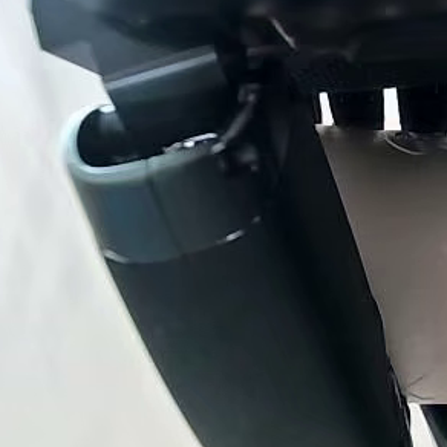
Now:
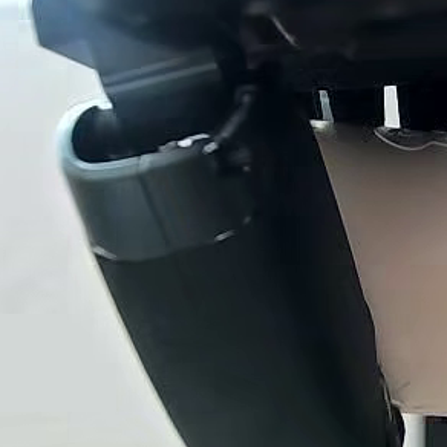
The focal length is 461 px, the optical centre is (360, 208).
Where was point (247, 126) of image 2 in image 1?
on the gripper
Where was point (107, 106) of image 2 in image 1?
on the gripper
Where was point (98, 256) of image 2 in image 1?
on the gripper
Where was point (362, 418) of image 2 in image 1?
on the gripper
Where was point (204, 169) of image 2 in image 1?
on the gripper
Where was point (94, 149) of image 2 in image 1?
on the gripper
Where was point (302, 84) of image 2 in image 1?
on the gripper
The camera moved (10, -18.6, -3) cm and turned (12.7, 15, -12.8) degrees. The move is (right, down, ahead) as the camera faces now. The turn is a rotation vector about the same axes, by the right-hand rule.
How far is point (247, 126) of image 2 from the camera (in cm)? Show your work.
Match in image 1: it moves with the camera, so can't triangulate
Depth ≈ 5.8 cm
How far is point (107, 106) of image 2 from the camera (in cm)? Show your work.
Match in image 1: it moves with the camera, so can't triangulate
Depth ≈ 6.2 cm
